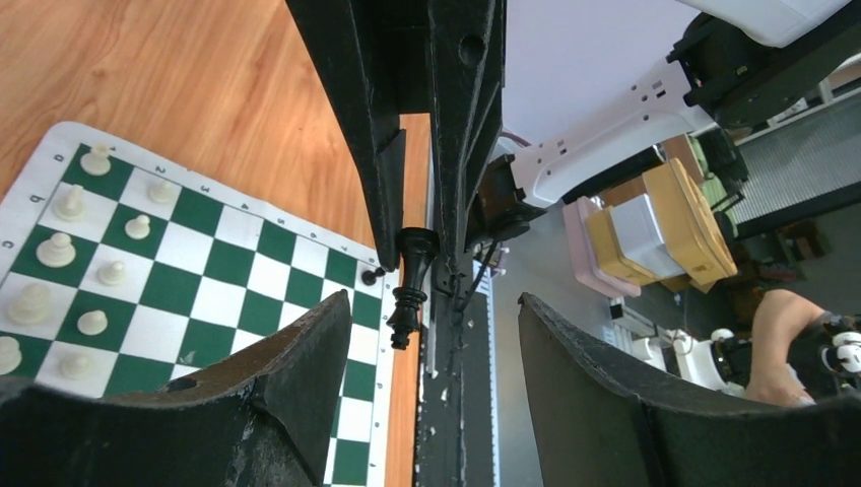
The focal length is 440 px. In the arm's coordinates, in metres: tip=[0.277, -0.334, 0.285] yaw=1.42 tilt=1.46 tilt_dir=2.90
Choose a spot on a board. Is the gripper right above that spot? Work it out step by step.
Board: at (235, 264)
Going straight down, the gripper lands at: (404, 313)
Error right in the image ≈ -0.004 m
Error up in the image ≈ 0.124 m
Image right, in the arm's axes = (cos(yaw), sin(yaw)) = (cos(1.42), sin(1.42)) = (0.150, 0.989)
Image up, in the arm's axes = (-sin(yaw), cos(yaw)) = (-0.989, 0.150)
Move = error right * image right + error up * image up = -0.004 * (0.150, 0.989) + 0.124 * (-0.989, 0.150) = (-0.123, 0.015) m
Goal = tip + move = (0.277, -0.334) + (-0.123, 0.015) = (0.154, -0.319) m
Distance to move = sqrt((-0.123)^2 + 0.015^2) = 0.124 m
Lined up (within 0.02 m)? 0.124 >= 0.02, so no
